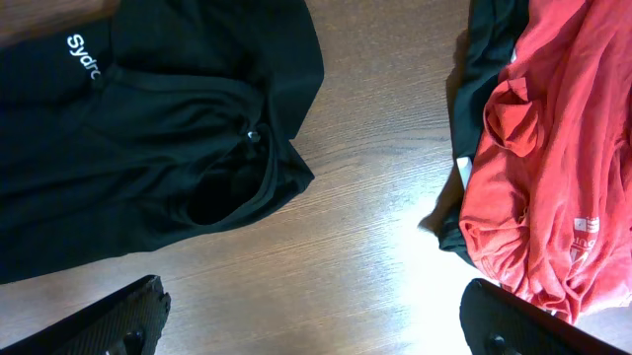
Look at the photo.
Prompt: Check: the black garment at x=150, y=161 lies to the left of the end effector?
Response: Yes.

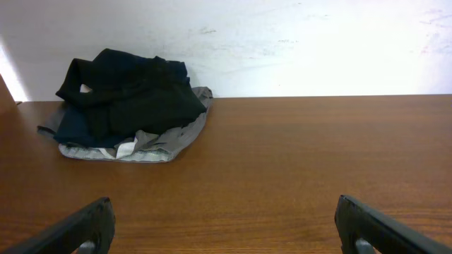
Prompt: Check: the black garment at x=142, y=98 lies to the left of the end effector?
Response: Yes.

